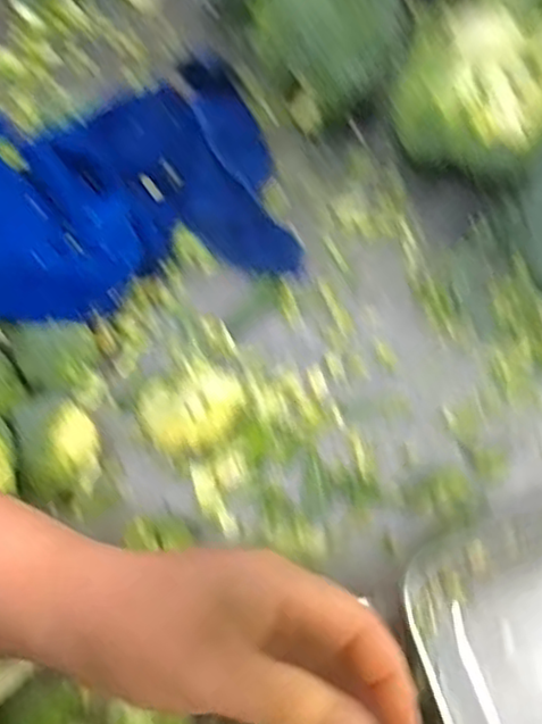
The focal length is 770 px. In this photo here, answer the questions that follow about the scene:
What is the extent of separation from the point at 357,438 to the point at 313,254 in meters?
0.141

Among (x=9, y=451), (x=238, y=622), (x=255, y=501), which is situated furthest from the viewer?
(x=255, y=501)

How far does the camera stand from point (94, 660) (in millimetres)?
253

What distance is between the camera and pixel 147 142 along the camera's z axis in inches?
21.40

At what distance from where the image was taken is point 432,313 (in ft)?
1.766

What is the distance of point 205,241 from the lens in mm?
544

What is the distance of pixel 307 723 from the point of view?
0.751ft

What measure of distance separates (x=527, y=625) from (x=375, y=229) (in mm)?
313

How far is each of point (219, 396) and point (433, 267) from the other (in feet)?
0.611

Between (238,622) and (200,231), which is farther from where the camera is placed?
(200,231)

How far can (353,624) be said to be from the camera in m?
0.260

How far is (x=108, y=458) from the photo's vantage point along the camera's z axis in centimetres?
48.4

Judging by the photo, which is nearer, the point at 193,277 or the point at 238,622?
the point at 238,622

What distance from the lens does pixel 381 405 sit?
0.512m

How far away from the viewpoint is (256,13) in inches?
20.43

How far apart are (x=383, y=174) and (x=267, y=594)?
38.5cm

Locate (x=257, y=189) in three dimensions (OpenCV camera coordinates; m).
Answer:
(-0.009, -0.115, 0.554)

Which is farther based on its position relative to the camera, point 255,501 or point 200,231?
point 200,231

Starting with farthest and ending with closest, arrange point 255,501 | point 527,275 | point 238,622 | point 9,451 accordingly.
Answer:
1. point 527,275
2. point 255,501
3. point 9,451
4. point 238,622

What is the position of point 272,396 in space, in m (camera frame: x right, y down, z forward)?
(0.001, 0.025, 0.500)

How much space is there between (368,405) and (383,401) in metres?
0.011

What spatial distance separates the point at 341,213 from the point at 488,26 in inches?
5.67

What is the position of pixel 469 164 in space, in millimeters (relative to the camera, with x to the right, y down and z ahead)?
(128, -123, 517)
